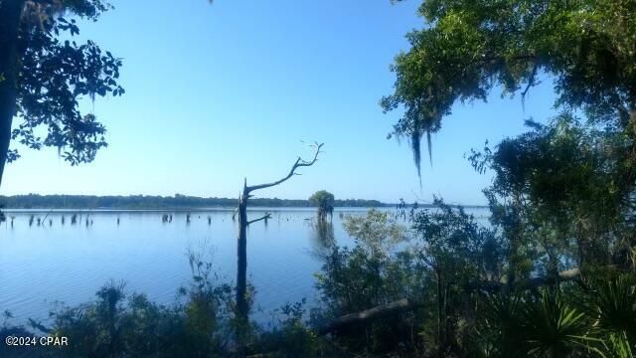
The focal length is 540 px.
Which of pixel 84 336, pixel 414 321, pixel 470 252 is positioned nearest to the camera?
pixel 84 336

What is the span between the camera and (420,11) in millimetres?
9555

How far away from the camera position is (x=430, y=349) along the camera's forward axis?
907cm

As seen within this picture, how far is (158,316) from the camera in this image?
24.5ft

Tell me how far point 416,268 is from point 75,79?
683cm

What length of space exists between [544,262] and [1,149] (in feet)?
26.7

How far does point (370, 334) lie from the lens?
10.4m

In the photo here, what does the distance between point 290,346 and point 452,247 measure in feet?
9.91

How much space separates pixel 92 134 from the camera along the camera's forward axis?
359 inches

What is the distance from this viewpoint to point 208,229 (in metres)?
67.1

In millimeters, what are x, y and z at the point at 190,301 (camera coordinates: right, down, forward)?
(-2205, 2119, 9320)

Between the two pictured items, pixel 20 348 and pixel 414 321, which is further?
pixel 414 321

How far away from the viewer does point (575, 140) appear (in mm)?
7422

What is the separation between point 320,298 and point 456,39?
6.56 meters

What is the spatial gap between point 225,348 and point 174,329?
0.90 metres

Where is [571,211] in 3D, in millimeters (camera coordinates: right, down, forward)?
(3305, 420, 7027)

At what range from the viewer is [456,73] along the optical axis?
8484mm

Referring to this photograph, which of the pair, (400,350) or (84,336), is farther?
(400,350)

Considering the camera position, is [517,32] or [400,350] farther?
[400,350]

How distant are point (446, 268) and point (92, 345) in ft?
17.4

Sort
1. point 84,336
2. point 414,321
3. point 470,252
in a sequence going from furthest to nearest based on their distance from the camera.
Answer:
point 414,321
point 470,252
point 84,336

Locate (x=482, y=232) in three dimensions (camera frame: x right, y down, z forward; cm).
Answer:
(257, 83, 843)

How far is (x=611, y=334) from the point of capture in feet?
16.0
